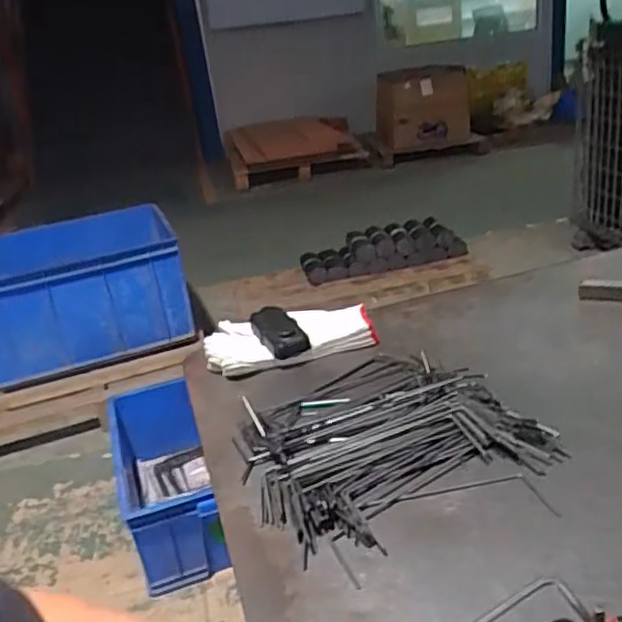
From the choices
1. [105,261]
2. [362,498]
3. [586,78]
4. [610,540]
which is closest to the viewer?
[610,540]

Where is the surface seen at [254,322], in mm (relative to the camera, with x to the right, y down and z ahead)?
(-76, 15, 884)

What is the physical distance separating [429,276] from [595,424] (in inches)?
72.45

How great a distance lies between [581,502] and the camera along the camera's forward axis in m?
0.540

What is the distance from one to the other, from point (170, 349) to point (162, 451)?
43.2cm

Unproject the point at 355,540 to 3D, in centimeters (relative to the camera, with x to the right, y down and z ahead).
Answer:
(3.7, 18.9, 54.1)

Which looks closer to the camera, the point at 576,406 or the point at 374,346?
the point at 576,406

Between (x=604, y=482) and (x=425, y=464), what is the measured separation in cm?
15.1

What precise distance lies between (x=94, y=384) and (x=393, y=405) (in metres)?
1.631

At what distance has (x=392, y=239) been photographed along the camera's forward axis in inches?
99.84

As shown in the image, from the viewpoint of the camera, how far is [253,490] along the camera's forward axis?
2.050 ft

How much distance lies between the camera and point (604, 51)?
236.2 cm

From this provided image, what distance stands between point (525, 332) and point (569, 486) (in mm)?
297

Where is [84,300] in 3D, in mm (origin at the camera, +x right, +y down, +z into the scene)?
(-748, -35, 2171)

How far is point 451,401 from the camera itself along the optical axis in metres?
0.655

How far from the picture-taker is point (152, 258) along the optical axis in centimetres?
212.9

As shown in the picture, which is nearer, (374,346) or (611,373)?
(611,373)

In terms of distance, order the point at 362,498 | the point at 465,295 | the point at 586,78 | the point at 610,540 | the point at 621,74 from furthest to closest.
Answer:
the point at 586,78
the point at 621,74
the point at 465,295
the point at 362,498
the point at 610,540

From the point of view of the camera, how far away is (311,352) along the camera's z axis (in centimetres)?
82.9

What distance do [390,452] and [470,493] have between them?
0.084 m

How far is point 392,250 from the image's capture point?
8.451ft

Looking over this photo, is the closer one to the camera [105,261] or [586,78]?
[105,261]

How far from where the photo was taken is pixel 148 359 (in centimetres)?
217.3
